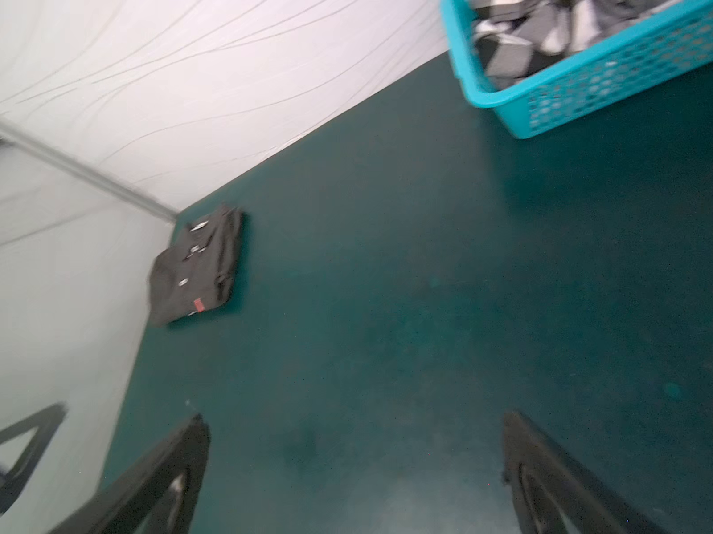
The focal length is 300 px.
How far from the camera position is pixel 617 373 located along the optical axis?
0.25 m

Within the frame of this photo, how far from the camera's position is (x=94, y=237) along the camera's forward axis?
70.5 cm

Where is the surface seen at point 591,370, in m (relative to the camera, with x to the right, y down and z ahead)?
(0.198, 0.082, 0.262)

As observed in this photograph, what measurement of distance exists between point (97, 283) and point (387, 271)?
28.40 inches

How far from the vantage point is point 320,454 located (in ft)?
1.20

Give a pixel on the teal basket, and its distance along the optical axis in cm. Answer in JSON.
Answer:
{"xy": [607, 78], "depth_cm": 28.7}

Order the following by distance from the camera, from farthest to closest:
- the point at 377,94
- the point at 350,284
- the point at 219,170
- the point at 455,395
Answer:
the point at 219,170, the point at 377,94, the point at 350,284, the point at 455,395

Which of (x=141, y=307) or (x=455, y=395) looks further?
(x=141, y=307)

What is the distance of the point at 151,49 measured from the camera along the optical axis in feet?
1.65

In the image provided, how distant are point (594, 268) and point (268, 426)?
16.60 inches

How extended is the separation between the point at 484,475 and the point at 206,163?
0.76 metres

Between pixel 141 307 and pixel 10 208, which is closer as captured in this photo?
pixel 10 208

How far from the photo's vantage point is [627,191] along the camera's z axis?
0.29 m

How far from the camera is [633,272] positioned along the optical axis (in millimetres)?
269

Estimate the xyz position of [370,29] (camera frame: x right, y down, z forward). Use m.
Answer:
(0.022, -0.364, 0.482)

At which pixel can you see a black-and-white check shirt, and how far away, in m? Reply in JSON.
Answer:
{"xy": [514, 46], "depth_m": 0.323}

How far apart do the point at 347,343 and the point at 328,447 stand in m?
0.12

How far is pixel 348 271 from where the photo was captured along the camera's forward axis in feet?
1.42

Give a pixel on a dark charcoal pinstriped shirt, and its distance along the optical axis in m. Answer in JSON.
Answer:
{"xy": [194, 268], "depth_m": 0.600}

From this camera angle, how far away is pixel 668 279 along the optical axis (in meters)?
0.26
